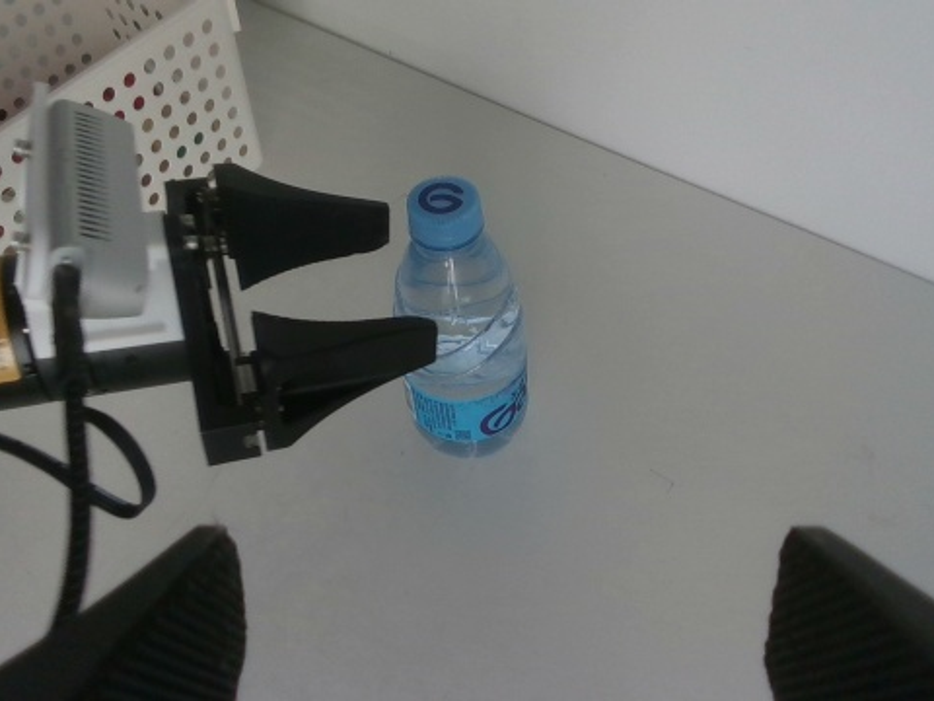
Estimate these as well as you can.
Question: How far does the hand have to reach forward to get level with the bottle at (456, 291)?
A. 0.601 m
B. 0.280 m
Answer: B

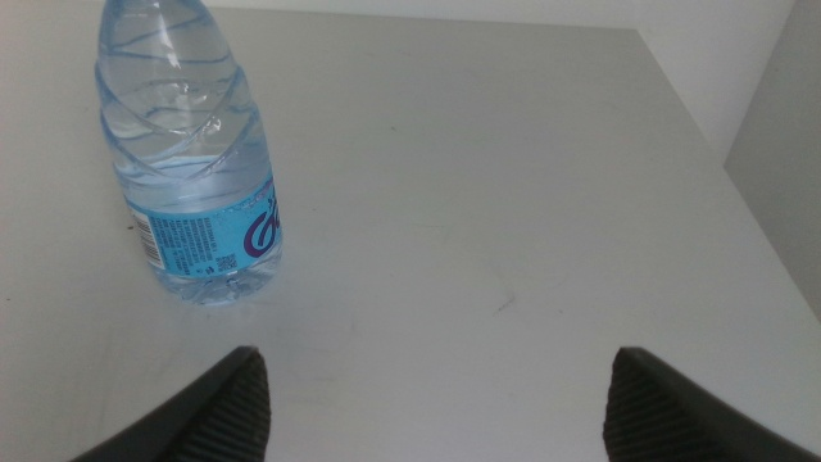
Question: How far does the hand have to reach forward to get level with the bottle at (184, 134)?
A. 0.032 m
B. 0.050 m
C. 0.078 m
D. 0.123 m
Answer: D

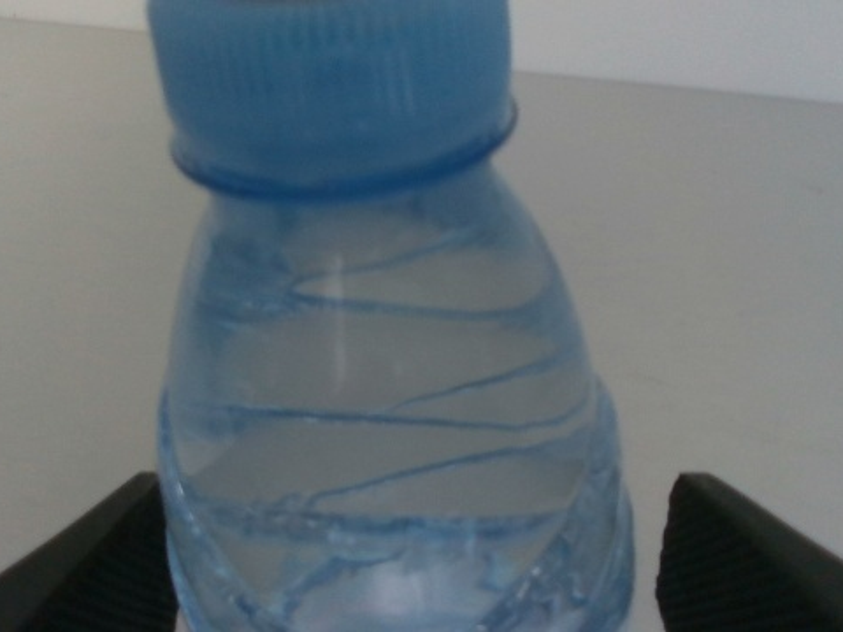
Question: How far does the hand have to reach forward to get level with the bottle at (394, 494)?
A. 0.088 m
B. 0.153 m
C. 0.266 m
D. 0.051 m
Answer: A

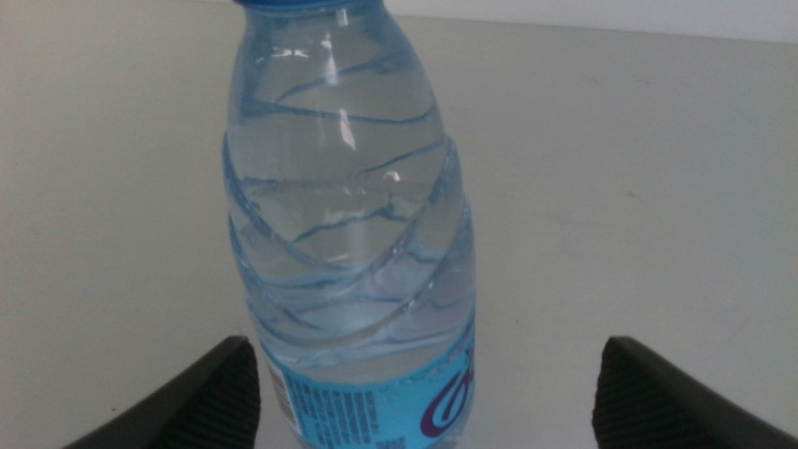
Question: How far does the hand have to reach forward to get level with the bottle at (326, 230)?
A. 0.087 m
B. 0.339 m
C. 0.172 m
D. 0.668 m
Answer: C

